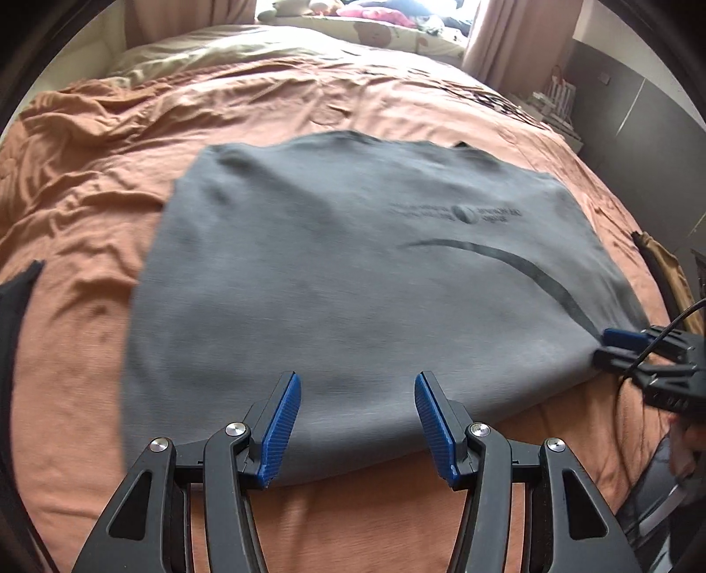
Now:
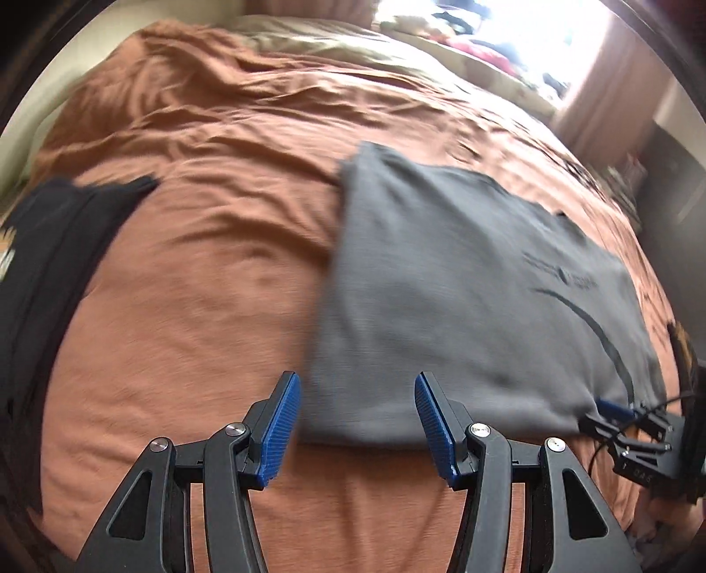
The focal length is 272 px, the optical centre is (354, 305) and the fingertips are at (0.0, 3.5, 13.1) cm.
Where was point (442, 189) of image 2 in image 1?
[280, 167]
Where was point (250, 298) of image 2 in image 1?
[93, 358]
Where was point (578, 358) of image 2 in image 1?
[492, 314]
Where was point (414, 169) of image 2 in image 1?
[250, 157]
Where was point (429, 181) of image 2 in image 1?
[264, 164]
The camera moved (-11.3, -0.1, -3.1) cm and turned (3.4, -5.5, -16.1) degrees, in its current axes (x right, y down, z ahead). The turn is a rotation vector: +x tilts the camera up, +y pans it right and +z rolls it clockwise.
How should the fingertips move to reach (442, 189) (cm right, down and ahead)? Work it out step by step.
Same point in image 1: (280, 167)
Lens distortion: too large to triangulate
Depth by eye ≈ 28.1 cm
Right of the camera ≈ 10.2 cm
Down from the camera ≈ -13.3 cm
Offset = (right, down, depth) - fingertips = (10.2, -13.3, 28.1) - (0.0, 3.5, 13.1) = (10.2, -16.8, 15.0) cm
If I closed now, would that point be between the fingertips? no
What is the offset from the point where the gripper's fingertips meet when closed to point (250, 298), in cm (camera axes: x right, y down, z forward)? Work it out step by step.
Same point in image 1: (93, 358)
Lens distortion: too large to triangulate
Depth by eye ≈ 17.5 cm
Right of the camera ≈ -7.1 cm
Down from the camera ≈ -0.4 cm
Offset = (right, down, depth) - fingertips = (-7.1, -0.4, 17.5) - (0.0, 3.5, 13.1) = (-7.1, -3.9, 4.4) cm
If I closed now, would that point be between the fingertips? no
